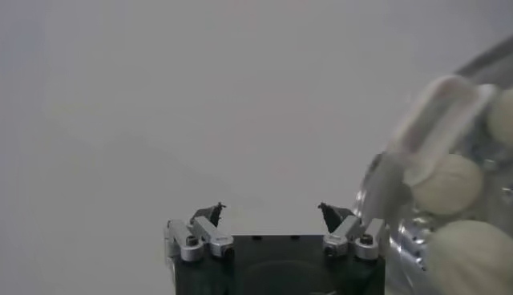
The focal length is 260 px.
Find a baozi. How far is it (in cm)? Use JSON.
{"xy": [449, 183], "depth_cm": 29.6}
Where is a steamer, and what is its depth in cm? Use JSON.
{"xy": [377, 192], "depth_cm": 33.9}
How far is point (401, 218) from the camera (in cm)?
32.5
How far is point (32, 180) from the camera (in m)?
0.546
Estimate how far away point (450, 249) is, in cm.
17.2
